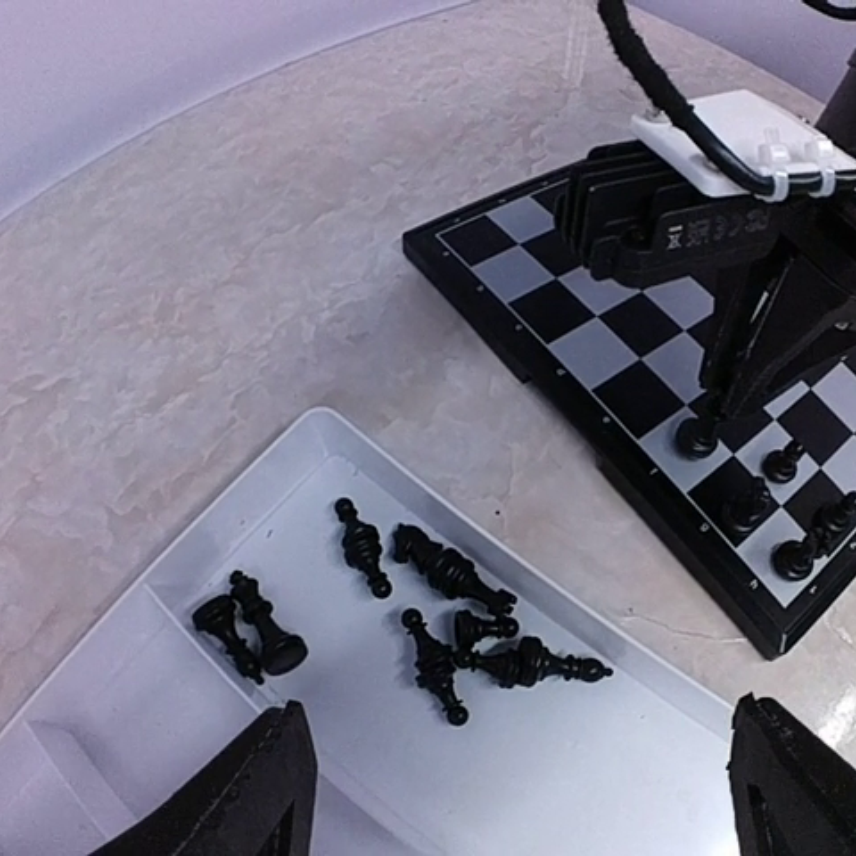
**left or right of the jaws: the small black pawn @ 282,650
A: right
B: left**
B

**If the hand keeps moving straight where it points, how far until the fingertips are level with the white tray @ 564,767?
A: 3.4 cm
B: 15.7 cm
C: 33.8 cm
D: 7.3 cm**
D

**In the wrist view, how should the gripper be shifted to sit in line with the white tray @ 564,767?
A: 1.9 cm right, 12.1 cm down
B: 1.9 cm right, 12.1 cm up**
A

**The board @ 614,352 sits on which side of the fingers, left or right?
A: left
B: right**
B

